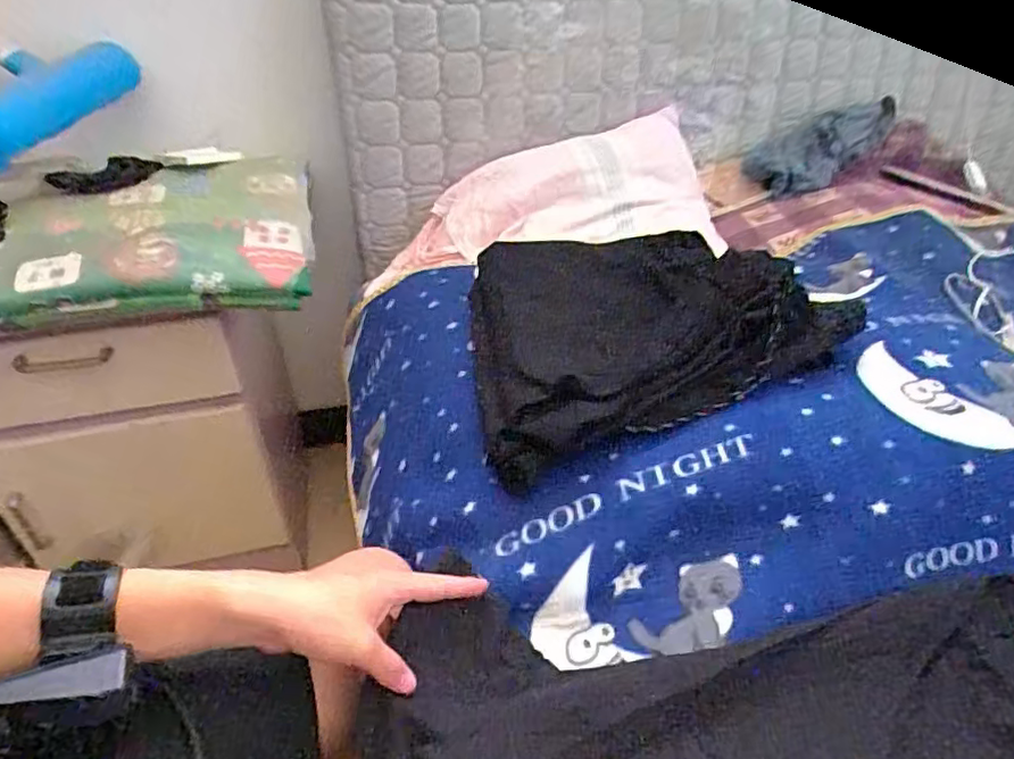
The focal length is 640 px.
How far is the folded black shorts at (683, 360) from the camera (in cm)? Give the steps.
Edges: (488, 462), (865, 304)
Physical size: about 45.0 cm
Size in the image = sqrt((865 - 488)^2 + (462 - 304)^2) = 409 px
Distance = focal length * physical size / size in the image = 640 * 45.0 / 409 = 70.4 cm
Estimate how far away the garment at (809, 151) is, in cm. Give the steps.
Edges: (746, 177), (897, 103)
Physical size: about 32.9 cm
Size in the image = sqrt((897 - 746)^2 + (177 - 103)^2) = 168 px
Distance = focal length * physical size / size in the image = 640 * 32.9 / 168 = 125.3 cm
